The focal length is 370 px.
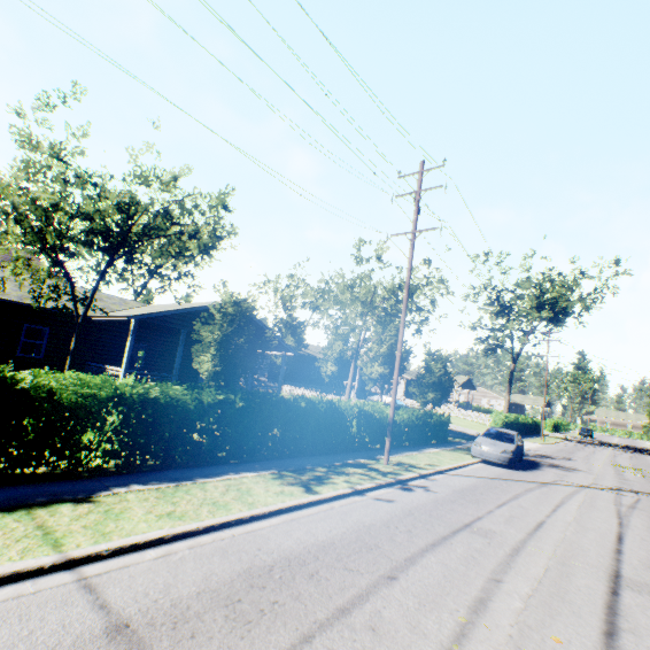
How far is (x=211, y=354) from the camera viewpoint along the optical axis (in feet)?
51.5

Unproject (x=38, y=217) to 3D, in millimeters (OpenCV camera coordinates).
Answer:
(-7656, -2821, 10359)

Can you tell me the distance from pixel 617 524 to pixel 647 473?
668 inches

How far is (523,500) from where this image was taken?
10.8m

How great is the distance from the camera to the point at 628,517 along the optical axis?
409 inches

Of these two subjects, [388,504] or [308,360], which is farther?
[308,360]

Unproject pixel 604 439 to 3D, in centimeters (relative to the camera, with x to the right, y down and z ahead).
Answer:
(4914, 2030, 6146)

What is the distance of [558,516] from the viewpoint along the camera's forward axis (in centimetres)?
955

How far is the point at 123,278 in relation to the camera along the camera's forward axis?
133ft

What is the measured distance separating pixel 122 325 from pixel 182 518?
19.0m

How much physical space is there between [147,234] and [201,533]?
376 inches

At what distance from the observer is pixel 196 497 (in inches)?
286

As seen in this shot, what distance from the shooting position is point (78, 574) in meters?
4.46

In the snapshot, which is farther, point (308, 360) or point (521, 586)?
point (308, 360)

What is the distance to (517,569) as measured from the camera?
5.97 metres

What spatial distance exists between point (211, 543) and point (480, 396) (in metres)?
80.4

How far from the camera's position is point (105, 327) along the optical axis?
21.6 metres

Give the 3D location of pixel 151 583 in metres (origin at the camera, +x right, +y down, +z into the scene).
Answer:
(-2.10, 3.16, 4.42)

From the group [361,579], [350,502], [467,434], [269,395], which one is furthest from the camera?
[467,434]

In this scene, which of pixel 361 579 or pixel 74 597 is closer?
pixel 74 597

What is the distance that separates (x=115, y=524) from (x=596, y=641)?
6764mm

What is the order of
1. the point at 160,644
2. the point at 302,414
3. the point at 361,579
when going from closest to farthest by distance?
1. the point at 160,644
2. the point at 361,579
3. the point at 302,414

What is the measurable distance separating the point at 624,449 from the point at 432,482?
44309 mm
